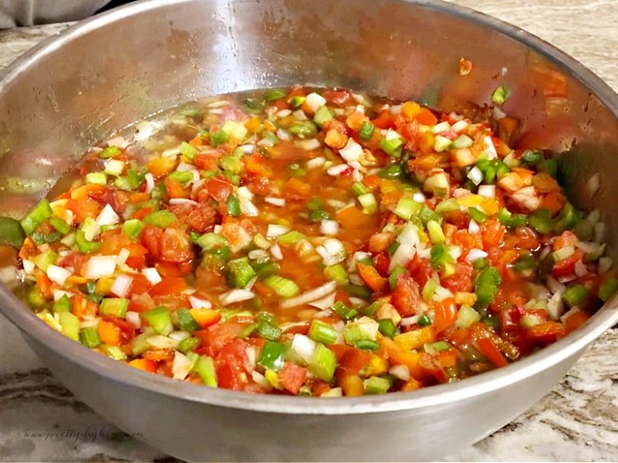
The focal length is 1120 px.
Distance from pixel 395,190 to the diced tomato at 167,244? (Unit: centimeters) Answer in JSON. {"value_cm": 13.8}
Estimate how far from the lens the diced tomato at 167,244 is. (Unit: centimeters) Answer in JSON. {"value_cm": 59.5}
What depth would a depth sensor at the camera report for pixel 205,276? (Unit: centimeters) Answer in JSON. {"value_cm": 58.8}
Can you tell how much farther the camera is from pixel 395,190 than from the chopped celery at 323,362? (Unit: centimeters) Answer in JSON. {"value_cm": 12.4}
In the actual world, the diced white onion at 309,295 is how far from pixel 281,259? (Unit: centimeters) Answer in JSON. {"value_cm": 3.3}
